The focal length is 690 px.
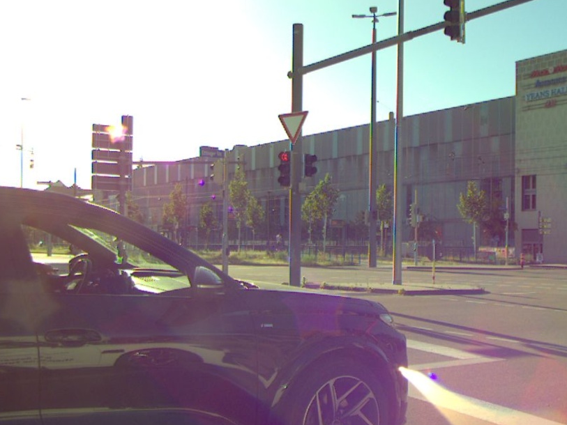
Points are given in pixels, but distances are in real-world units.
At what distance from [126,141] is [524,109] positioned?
53.1 m

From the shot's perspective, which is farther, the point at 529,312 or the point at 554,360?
the point at 529,312

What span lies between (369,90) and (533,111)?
126 feet

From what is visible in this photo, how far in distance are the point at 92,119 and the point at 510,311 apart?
963 inches

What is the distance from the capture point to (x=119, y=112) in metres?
33.0

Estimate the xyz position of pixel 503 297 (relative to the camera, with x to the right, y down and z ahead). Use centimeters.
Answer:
(497, 186, 1568)

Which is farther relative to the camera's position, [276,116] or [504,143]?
[504,143]

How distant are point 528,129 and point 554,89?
15.2 ft

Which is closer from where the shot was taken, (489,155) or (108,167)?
(108,167)

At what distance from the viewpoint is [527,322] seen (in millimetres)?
11409

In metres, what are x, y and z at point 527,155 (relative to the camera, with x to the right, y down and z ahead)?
(25.71, -5.77, 73.58)

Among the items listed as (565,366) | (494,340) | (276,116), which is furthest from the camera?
(276,116)

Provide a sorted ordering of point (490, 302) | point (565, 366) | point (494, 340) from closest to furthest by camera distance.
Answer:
point (565, 366) → point (494, 340) → point (490, 302)

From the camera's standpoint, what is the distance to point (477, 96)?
79.0 m

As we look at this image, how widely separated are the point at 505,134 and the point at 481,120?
11.8 ft

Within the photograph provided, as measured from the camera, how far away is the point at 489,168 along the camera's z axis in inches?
3049

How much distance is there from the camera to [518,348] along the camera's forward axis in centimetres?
879

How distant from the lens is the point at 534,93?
73089 mm

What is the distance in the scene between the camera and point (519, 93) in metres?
74.5

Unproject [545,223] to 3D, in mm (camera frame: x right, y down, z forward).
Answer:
(25829, 1041, 68683)

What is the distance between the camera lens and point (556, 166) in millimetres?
70929

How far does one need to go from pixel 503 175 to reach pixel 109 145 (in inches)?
2124

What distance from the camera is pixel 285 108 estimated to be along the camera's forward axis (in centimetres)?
1646
